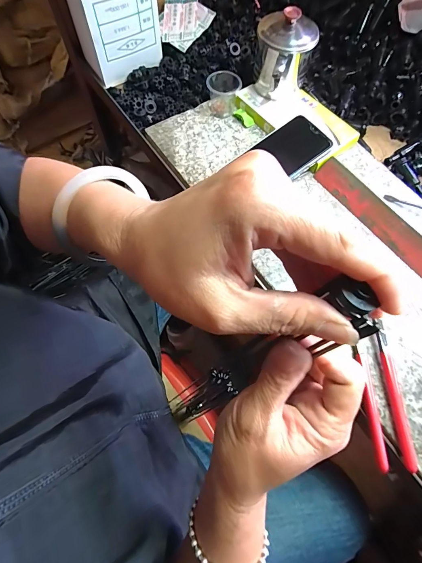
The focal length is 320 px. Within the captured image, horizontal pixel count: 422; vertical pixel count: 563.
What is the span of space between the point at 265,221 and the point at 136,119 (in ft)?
1.543

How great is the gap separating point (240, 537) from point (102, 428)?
143 mm

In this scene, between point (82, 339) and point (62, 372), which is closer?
point (62, 372)

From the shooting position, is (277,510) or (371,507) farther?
(371,507)

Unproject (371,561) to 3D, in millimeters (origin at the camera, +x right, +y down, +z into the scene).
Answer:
(446, 771, 916)

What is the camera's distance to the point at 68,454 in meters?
0.236

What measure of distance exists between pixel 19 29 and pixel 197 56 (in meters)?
0.607

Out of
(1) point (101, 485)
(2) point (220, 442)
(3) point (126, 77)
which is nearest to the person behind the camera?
(2) point (220, 442)

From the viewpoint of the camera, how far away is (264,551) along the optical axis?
0.227m

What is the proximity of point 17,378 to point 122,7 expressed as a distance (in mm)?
510

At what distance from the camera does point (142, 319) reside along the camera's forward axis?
1.612 ft

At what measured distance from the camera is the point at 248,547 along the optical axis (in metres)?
0.210

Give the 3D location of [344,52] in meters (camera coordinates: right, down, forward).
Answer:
(0.237, -0.407, 0.530)

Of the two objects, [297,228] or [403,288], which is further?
[403,288]

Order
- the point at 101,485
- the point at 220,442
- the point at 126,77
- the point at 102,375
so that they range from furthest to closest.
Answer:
1. the point at 126,77
2. the point at 102,375
3. the point at 101,485
4. the point at 220,442

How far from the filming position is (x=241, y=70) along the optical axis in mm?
507

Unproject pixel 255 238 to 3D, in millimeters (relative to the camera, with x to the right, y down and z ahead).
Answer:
(16, -16, 114)

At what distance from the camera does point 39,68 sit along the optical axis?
3.084 feet

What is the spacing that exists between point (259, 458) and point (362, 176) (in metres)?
0.418

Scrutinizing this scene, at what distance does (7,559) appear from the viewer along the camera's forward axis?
0.176 m

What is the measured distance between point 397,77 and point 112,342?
1.918ft

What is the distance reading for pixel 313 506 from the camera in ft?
1.372

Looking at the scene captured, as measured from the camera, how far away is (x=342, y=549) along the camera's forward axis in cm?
40.7
